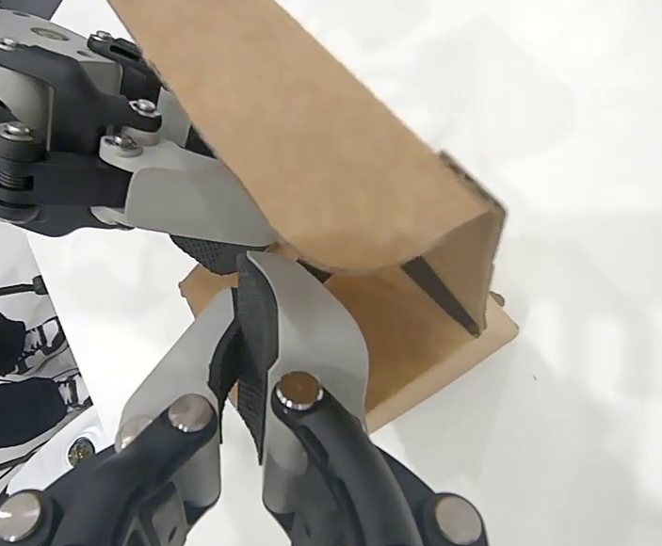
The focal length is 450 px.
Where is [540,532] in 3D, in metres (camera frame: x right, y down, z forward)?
(0.085, 0.106, 0.201)

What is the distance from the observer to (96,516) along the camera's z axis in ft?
0.201

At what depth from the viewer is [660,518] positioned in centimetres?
18.7

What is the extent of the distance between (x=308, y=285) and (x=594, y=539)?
0.176 m

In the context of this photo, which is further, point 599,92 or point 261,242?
point 599,92

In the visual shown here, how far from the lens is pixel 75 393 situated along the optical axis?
909 millimetres

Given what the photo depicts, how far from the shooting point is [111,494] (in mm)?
64

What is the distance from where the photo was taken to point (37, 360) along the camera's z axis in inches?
37.94

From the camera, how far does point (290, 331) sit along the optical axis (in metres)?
0.090

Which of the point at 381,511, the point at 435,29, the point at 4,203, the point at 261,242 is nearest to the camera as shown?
the point at 381,511

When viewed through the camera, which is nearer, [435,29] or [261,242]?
[261,242]

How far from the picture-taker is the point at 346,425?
0.256ft

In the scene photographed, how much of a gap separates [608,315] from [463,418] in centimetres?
7.3

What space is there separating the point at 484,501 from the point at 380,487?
0.534 ft

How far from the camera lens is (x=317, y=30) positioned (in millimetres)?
257

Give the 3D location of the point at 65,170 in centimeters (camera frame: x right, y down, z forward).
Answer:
(-6.3, -2.4, 9.8)

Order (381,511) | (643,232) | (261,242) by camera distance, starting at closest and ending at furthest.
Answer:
1. (381,511)
2. (261,242)
3. (643,232)

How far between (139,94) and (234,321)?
86mm

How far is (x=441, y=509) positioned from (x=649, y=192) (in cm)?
17.8

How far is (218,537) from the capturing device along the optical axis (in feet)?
0.836

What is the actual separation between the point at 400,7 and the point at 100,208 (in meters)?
0.204

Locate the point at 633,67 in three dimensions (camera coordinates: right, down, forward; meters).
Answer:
(0.127, -0.086, 0.201)
